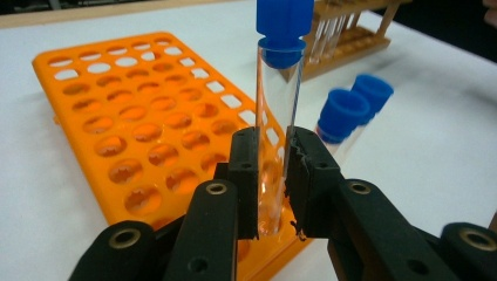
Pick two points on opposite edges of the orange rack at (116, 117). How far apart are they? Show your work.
True span: about 12.2 cm
Edge pixels: (75, 153), (224, 78)
Span in pixels = sqrt((224 - 75)^2 + (153 - 78)^2) = 167 px
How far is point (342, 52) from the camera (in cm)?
37.3
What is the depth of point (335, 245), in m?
0.08
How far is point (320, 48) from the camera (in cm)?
32.4
